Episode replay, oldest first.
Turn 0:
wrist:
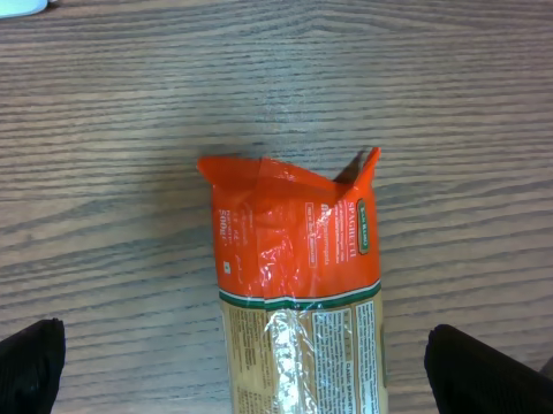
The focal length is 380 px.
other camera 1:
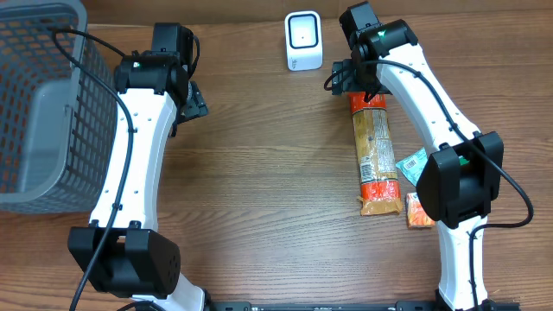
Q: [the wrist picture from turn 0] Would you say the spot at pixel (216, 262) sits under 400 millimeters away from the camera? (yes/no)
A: Yes
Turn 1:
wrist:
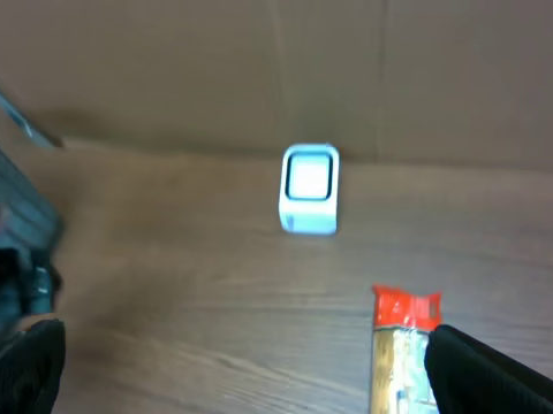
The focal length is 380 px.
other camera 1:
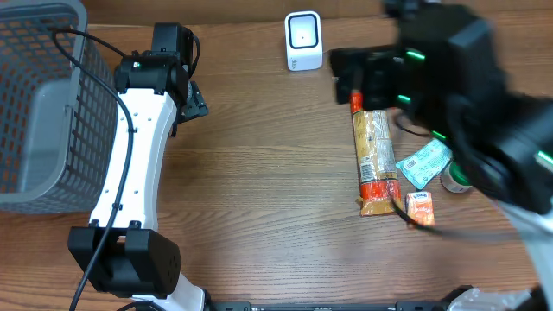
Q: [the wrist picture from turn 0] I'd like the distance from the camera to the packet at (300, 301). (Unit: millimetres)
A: 168 millimeters
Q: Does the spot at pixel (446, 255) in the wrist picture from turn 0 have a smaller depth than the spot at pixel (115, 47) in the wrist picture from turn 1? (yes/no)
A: Yes
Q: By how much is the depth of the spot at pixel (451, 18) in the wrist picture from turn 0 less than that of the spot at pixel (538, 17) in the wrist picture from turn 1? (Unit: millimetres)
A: 228 millimeters
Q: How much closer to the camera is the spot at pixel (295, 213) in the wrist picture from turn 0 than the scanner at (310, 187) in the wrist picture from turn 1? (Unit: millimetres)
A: 418 millimeters
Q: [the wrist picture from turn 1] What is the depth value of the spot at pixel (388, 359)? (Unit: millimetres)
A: 469 millimeters
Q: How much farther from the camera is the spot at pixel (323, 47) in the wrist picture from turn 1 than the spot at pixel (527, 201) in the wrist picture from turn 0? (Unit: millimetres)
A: 298 millimeters
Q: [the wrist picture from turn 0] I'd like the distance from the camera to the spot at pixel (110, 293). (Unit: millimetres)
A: 199 millimeters
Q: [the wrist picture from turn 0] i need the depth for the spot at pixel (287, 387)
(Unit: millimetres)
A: 177 millimeters
